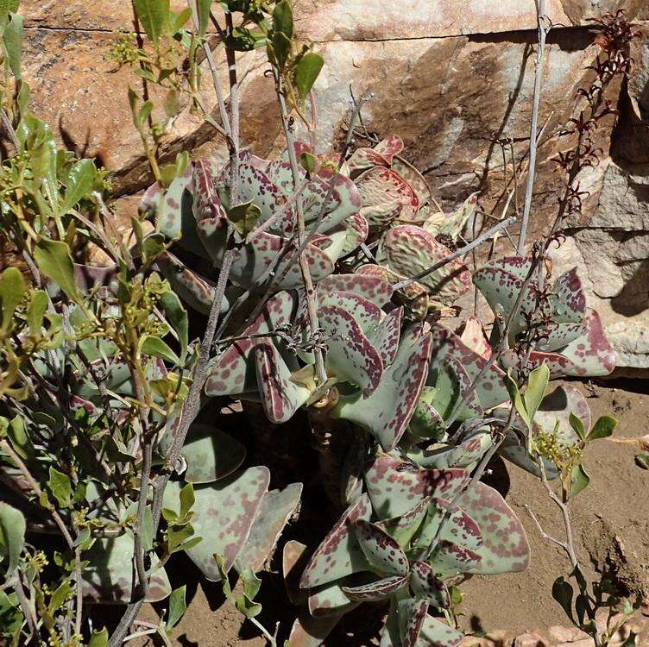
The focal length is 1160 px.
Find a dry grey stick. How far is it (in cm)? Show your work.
Pixel: (456, 253)
Opposite edges: (395, 290), (515, 217)
Span in the image = sqrt((515 - 395)^2 + (290 - 217)^2) = 140 px
Real span: about 10.8 cm
Depth = focal length * real span / span in the image = 1160 * 10.8 / 140 = 89.5 cm
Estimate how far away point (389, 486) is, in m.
0.87
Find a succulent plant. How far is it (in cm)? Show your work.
Pixel: (559, 313)
Opposite edges: (487, 265), (609, 372)
Span in the image = sqrt((609 - 487)^2 + (372 - 265)^2) = 162 px
Real span: about 13.4 cm
Depth = focal length * real span / span in the image = 1160 * 13.4 / 162 = 96.0 cm
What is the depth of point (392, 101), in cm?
107.2
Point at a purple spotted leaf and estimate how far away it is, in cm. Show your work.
Pixel: (264, 258)
Opposite edges: (204, 244), (330, 273)
Span in the image = sqrt((330 - 204)^2 + (273 - 244)^2) = 129 px
Real span: about 9.6 cm
Depth = focal length * real span / span in the image = 1160 * 9.6 / 129 = 86.3 cm
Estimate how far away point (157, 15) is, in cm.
69.8
